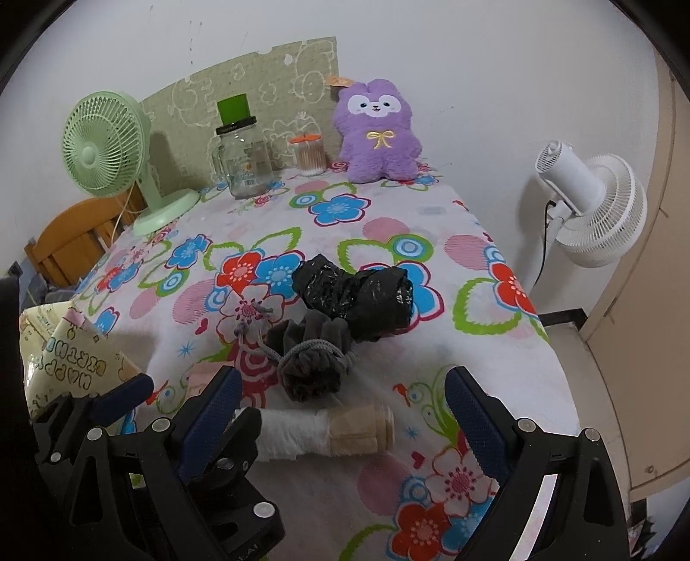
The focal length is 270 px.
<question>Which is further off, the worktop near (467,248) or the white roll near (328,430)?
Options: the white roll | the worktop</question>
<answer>the worktop</answer>
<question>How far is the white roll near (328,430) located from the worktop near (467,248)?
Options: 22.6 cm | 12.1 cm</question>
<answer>22.6 cm</answer>
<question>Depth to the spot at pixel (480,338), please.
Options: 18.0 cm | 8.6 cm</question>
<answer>18.0 cm</answer>
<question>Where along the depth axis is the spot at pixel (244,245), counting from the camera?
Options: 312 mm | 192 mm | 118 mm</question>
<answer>312 mm</answer>
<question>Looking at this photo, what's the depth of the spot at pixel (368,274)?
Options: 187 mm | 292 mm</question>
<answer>187 mm</answer>
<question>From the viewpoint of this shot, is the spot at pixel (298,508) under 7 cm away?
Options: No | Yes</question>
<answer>No</answer>
